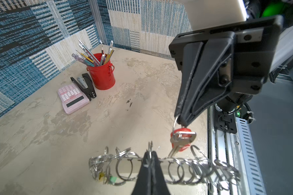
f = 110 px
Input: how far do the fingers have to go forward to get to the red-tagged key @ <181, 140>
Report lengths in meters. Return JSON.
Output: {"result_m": 0.014}
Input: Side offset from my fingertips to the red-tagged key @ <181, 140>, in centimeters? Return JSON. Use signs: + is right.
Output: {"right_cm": 3.2}
